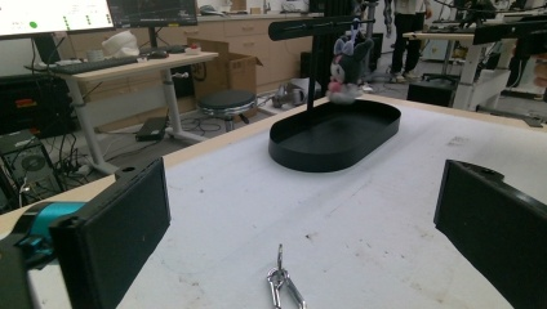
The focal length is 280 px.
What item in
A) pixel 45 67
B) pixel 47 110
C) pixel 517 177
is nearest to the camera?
pixel 517 177

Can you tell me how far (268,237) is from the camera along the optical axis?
0.932 ft

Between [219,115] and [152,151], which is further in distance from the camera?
[152,151]

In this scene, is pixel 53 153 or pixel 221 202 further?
pixel 53 153

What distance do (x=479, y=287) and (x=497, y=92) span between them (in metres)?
2.683

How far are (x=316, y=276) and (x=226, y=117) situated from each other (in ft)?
4.290

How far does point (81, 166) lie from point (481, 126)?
2.034 meters

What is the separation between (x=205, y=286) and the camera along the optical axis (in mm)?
234

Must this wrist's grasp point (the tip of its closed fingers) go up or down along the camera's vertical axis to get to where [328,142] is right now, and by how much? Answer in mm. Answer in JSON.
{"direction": "up", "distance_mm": 28}

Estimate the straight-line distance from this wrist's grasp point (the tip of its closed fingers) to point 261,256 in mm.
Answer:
174

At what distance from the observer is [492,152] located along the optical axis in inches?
16.99

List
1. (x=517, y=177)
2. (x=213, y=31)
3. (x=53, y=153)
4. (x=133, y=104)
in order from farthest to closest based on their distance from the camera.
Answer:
(x=213, y=31), (x=53, y=153), (x=133, y=104), (x=517, y=177)

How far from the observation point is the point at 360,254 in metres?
0.259

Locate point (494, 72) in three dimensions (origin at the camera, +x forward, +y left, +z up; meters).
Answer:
(2.246, -1.787, 0.662)

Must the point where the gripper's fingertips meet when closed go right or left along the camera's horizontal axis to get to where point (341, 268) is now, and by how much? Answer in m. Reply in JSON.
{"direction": "right", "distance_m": 0.050}

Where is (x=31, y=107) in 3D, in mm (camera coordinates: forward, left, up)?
(2126, 1855, 359)

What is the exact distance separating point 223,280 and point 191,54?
1638 mm

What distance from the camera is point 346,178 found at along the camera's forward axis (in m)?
0.378

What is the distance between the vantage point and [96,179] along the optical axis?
5.420 ft

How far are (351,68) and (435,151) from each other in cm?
21.2

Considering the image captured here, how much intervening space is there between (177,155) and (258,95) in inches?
106.27

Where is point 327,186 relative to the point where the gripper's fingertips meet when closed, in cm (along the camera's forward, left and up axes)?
(24.9, -5.9, -3.4)

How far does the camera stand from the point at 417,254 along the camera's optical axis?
25.7 centimetres

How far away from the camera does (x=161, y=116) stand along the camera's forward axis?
2547 millimetres

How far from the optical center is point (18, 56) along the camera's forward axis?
2197 millimetres

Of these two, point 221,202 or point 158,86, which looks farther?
point 158,86

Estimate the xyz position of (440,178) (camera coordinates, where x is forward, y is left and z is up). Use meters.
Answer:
(0.372, -0.222, -0.032)
